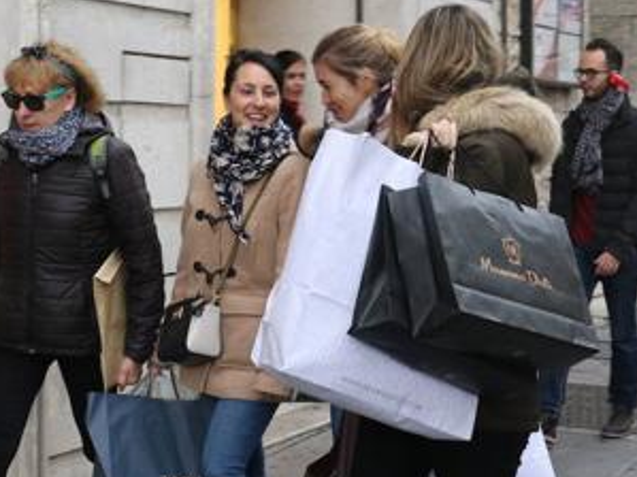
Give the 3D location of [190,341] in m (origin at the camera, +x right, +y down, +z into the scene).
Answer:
(-0.37, 0.30, 4.11)

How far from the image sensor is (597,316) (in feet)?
38.0

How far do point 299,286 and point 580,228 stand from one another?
4148 mm

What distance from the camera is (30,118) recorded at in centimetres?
433

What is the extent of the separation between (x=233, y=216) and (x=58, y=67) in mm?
729

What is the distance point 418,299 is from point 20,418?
187cm

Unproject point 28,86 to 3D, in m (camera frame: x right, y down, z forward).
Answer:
(-0.88, -0.46, 4.29)

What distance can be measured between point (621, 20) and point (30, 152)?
11266mm

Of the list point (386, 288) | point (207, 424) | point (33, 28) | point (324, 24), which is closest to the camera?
point (386, 288)

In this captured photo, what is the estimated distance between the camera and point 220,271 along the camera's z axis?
13.8 feet

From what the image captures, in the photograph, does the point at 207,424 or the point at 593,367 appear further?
the point at 593,367

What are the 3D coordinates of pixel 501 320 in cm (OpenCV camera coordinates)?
(38, 17, 295)

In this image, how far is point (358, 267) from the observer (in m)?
3.14

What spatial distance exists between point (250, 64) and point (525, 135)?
1.17m

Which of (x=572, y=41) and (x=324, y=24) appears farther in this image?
(x=572, y=41)

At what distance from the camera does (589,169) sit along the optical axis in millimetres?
6933

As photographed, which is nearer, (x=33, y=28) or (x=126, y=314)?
(x=126, y=314)

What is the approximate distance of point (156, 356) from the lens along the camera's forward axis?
14.1 ft

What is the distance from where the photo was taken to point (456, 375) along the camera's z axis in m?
3.06

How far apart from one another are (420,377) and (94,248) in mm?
1606

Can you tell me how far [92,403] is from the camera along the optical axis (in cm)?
413

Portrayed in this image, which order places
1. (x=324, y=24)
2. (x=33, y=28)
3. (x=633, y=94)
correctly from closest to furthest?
1. (x=33, y=28)
2. (x=324, y=24)
3. (x=633, y=94)

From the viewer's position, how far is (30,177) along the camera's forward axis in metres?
4.29
